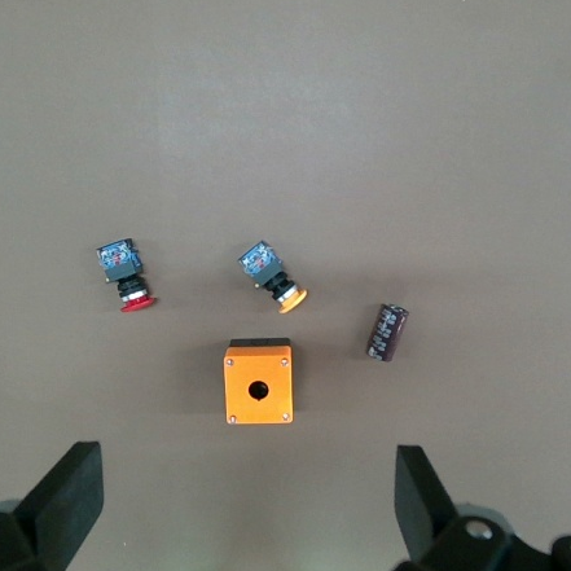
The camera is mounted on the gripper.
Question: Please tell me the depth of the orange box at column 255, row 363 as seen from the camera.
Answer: 53.8 cm

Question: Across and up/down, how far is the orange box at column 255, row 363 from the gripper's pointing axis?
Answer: 1.9 cm left, 7.8 cm down

